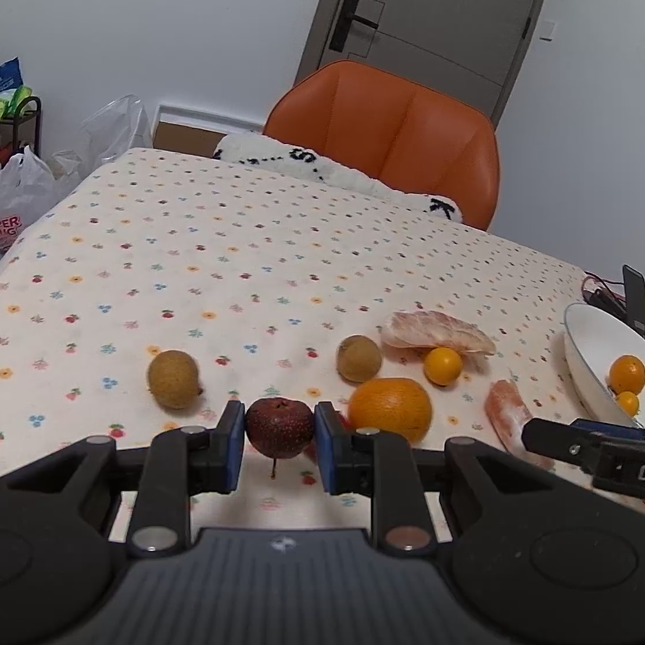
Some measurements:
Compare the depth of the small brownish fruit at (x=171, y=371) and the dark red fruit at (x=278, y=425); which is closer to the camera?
the dark red fruit
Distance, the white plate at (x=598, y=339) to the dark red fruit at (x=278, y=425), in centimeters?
about 39.0cm
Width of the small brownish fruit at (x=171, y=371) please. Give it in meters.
about 0.024m
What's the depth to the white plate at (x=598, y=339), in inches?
about 14.1in
